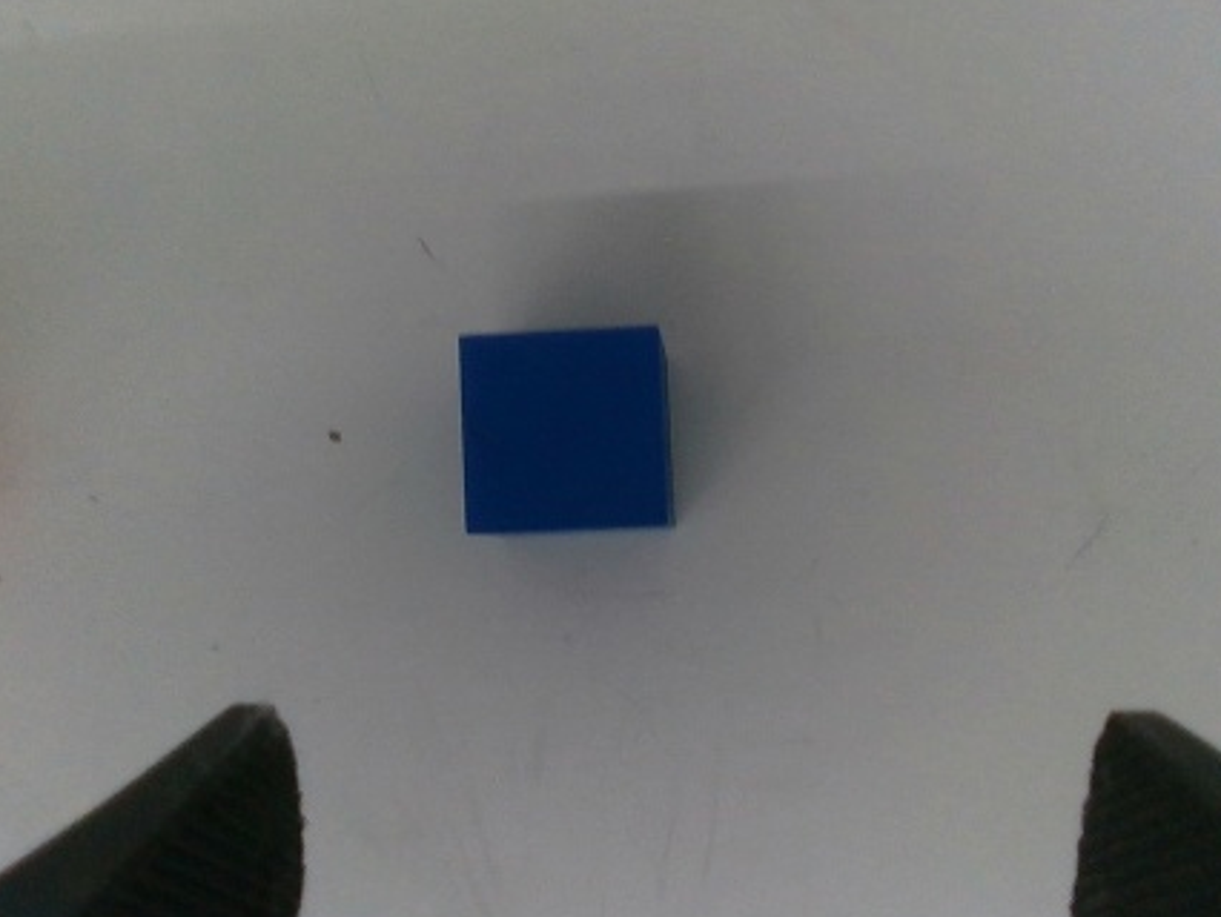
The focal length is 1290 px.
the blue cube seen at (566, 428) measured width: 5 cm
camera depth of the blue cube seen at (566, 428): 31 cm
